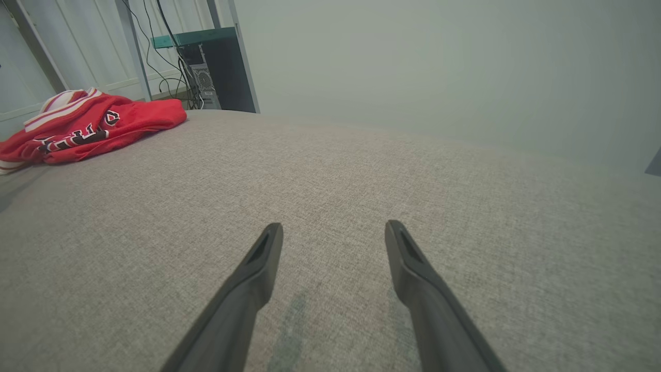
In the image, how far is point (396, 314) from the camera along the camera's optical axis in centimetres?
10.8

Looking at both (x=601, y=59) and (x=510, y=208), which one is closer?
(x=510, y=208)

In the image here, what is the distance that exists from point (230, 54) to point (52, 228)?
1.574 metres

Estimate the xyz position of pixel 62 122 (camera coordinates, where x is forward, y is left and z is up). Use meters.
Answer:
(0.355, 0.391, 0.122)

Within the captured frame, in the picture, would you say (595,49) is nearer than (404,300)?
No

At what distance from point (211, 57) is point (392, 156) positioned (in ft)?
4.904

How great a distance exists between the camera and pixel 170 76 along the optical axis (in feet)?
7.266

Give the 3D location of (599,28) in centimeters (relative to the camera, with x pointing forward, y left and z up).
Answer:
(34.9, -39.8, 26.4)

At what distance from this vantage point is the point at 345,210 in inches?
6.70

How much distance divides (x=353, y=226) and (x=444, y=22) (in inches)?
19.59

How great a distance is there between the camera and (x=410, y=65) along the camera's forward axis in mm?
525

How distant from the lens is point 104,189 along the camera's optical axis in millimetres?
230

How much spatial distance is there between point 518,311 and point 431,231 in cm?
5.6

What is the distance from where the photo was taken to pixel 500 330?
0.099m

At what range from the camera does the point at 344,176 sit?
208 millimetres

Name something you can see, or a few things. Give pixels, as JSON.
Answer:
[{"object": "jersey", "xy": [88, 126]}]

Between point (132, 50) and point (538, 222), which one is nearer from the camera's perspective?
point (538, 222)

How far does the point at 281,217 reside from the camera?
0.169m
